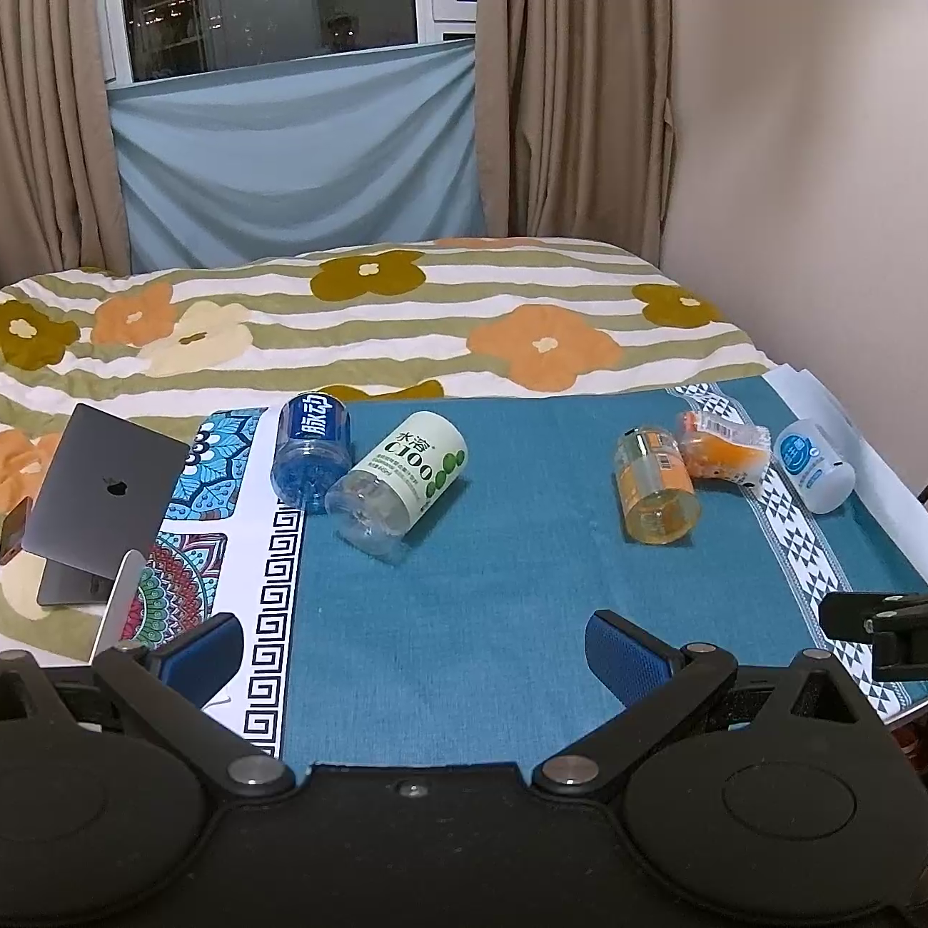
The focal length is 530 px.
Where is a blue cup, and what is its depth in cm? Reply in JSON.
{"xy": [310, 451], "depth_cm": 39.9}
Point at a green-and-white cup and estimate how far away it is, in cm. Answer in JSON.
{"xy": [399, 480], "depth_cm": 37.6}
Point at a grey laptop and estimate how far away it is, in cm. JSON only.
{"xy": [100, 500], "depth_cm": 63.0}
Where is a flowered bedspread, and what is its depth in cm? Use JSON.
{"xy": [352, 314], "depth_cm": 103.7}
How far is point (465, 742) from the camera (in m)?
0.298
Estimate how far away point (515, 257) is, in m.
1.192
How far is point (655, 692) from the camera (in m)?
0.077
